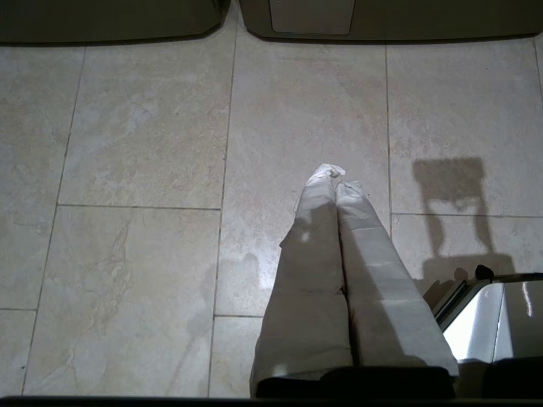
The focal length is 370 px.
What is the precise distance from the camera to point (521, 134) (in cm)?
77.8

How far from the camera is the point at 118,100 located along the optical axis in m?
0.878

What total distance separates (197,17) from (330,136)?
39.1 centimetres

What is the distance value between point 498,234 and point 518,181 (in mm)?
129

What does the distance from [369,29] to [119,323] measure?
2.684 ft

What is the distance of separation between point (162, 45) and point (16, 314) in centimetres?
67.1

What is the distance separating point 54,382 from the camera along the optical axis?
2.472 feet

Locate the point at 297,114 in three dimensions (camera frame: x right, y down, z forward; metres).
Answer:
(0.057, -0.202, 0.835)

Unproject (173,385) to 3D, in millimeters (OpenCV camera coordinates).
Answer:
(-191, 355, 726)

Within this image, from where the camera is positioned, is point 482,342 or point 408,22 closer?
point 482,342

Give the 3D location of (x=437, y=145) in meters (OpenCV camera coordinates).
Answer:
(0.365, -0.128, 0.789)

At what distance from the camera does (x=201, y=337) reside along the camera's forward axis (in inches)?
29.22

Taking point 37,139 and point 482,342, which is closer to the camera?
point 482,342

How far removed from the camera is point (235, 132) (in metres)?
0.838

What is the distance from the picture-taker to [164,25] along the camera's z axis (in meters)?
0.840

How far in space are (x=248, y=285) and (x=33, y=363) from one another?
0.455 meters

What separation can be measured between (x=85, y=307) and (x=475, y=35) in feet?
3.394

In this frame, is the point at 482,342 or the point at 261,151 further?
the point at 261,151

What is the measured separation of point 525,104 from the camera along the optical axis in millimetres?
793

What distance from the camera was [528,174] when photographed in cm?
75.6

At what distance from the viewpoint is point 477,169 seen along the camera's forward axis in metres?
0.769
